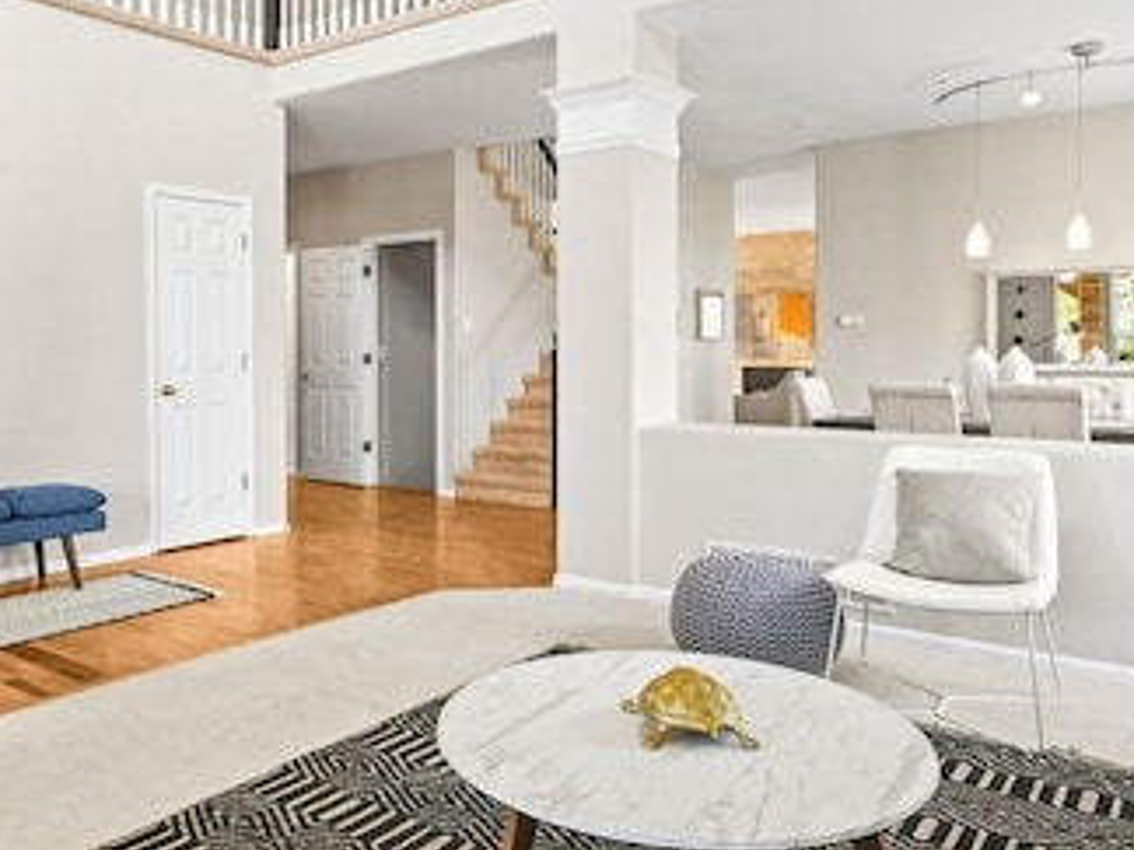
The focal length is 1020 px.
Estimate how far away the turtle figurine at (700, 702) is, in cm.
190.9
